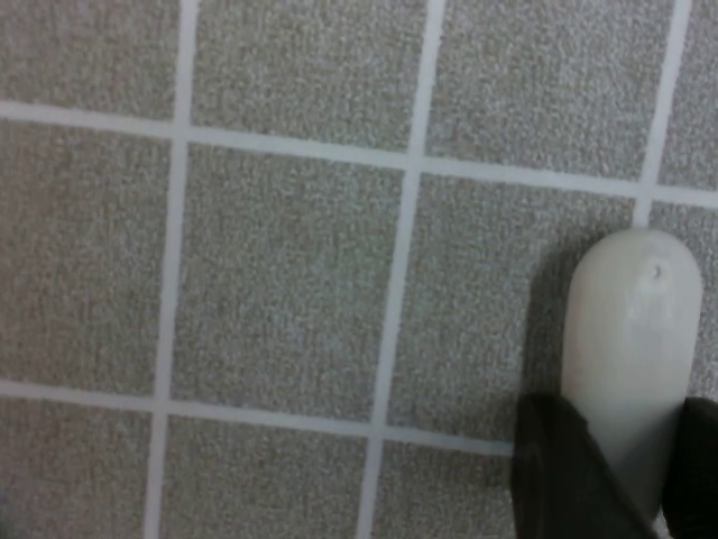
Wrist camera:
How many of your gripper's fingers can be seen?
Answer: Two of my gripper's fingers can be seen.
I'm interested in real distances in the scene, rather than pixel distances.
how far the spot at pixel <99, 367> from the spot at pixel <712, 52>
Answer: Around 4.8 inches.
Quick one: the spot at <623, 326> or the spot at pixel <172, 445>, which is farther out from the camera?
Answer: The spot at pixel <172, 445>.
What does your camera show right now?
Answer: A smooth, whitish object with a rounded end sits at my gripper, over a speckled grey surface crossed by white grid lines.
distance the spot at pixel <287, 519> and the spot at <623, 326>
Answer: Around 2.9 inches.
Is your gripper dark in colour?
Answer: Yes, my gripper is dark.
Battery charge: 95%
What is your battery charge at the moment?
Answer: It is 95%.
